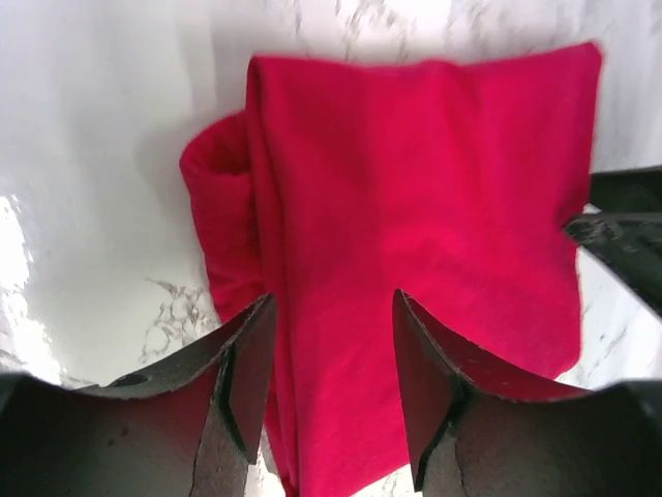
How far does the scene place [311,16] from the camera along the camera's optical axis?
0.529ft

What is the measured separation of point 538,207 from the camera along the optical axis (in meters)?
0.224

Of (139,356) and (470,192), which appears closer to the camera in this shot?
(139,356)

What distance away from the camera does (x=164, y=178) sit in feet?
0.493

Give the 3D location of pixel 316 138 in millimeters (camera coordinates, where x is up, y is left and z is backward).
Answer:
(41, 8, -147)

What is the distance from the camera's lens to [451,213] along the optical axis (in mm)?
188

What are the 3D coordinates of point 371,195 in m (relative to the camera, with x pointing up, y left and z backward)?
(0.022, -0.014, -0.162)

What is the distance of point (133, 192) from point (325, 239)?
7.2 centimetres

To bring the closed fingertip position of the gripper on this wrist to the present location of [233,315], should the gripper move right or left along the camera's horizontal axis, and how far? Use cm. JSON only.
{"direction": "left", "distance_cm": 4.2}

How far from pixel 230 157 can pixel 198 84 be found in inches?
1.16

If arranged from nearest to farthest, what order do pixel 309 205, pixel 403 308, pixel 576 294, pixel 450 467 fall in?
pixel 450 467 < pixel 403 308 < pixel 309 205 < pixel 576 294

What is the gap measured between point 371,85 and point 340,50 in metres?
0.032

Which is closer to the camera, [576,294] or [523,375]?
[523,375]

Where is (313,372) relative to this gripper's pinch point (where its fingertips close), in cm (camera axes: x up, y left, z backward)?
(-3.2, 0.8, -1.8)

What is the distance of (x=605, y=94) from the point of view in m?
0.276

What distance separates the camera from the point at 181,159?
0.453 ft

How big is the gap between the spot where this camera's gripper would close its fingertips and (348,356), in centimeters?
3.7

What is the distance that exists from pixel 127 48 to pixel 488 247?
0.181 metres

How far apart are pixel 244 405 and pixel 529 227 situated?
18.8cm

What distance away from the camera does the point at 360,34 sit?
0.570ft

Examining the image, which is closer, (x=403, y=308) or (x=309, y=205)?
(x=403, y=308)

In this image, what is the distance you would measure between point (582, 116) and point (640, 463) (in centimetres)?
24.0

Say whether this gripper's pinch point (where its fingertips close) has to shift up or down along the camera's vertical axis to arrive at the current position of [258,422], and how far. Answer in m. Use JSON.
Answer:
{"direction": "down", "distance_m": 0.030}

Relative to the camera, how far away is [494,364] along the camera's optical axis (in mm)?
84

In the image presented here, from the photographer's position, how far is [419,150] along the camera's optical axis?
0.169m

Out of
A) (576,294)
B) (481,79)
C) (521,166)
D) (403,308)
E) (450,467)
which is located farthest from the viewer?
(576,294)

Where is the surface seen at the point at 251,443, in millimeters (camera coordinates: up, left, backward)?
(-51, 22, -106)
